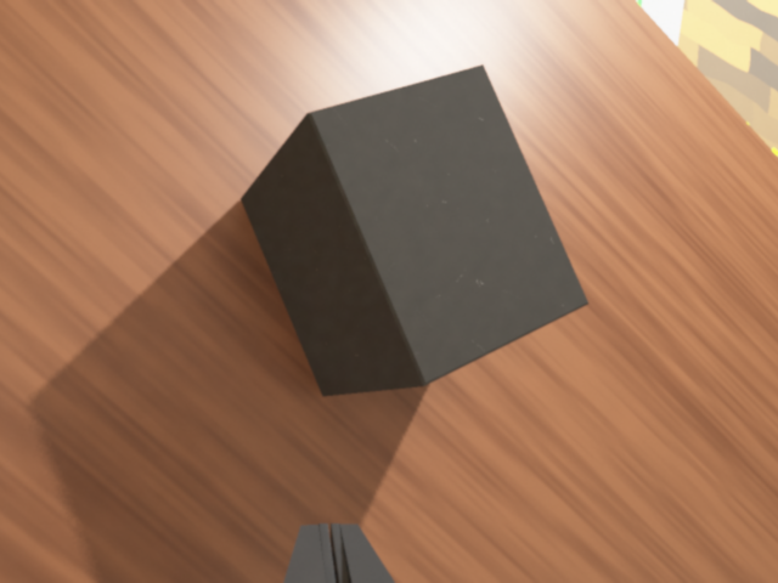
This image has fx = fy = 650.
> Is the box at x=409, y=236 within a radius of 150 millimetres around the gripper fingertips? True or false?
True.
> left or right of the gripper, the surface at x=574, y=11?
Right.
> Identify whether the surface at x=29, y=164 is left or right of the gripper in the image.
Left.
> What's the along-axis gap between the gripper tips and the surface at x=574, y=11? A rough figure will do.
About 229 millimetres.
> How much further along its pointing direction must the tool tip go to reach the level of the surface at x=29, y=164? A rough figure will do.
About 108 millimetres.
